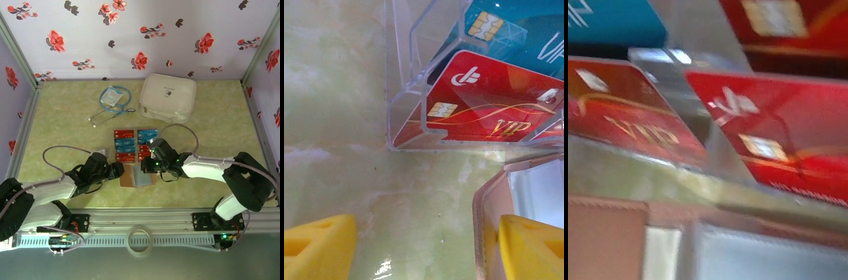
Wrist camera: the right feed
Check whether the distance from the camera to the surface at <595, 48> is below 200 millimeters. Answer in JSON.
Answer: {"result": true}
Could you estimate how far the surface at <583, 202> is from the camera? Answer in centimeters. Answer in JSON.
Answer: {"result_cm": 13.7}
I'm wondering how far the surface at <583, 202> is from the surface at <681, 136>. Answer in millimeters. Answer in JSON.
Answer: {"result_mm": 46}
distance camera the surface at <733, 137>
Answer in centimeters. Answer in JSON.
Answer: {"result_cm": 10.1}
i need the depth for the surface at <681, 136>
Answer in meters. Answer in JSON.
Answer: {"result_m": 0.119}
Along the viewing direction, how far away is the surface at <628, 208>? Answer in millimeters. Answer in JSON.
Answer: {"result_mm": 136}
